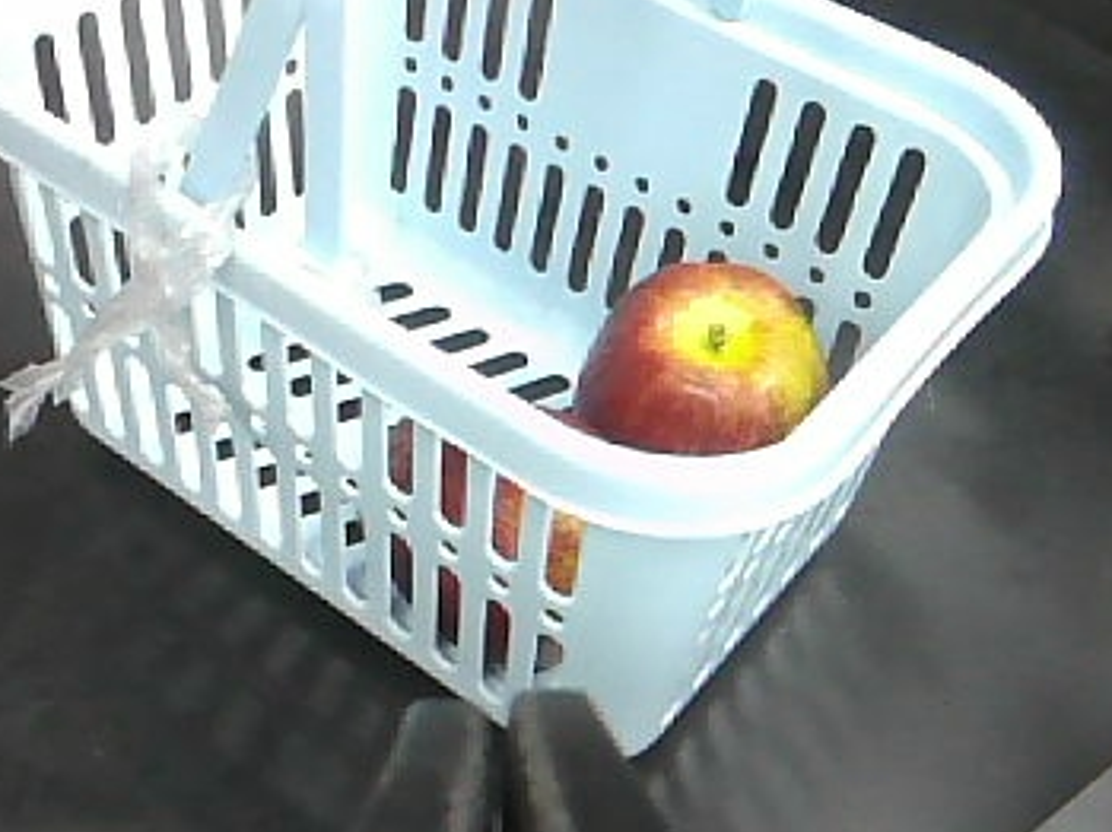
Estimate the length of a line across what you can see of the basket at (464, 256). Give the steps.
True span: about 24.8 cm
Opposite edges: (130, 459), (861, 16)
Span in pixels = sqrt((861 - 130)^2 + (459 - 16)^2) = 855 px
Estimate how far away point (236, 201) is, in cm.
35.1
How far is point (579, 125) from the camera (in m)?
0.507
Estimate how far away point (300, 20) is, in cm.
31.8
